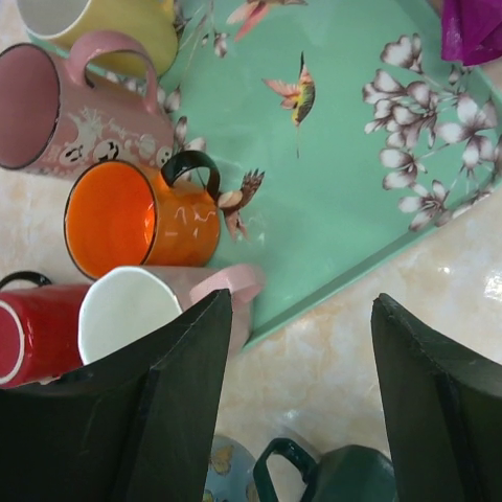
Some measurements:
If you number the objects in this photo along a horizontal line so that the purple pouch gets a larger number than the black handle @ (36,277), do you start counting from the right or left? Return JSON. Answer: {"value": "left"}
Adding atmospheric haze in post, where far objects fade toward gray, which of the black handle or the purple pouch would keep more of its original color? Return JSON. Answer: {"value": "the purple pouch"}
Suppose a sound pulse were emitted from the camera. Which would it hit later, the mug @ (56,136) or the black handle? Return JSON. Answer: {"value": "the black handle"}
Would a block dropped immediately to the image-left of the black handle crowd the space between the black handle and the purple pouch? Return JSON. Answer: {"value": "no"}
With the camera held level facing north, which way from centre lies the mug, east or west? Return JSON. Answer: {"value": "west"}
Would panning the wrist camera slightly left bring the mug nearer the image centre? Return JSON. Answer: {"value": "yes"}
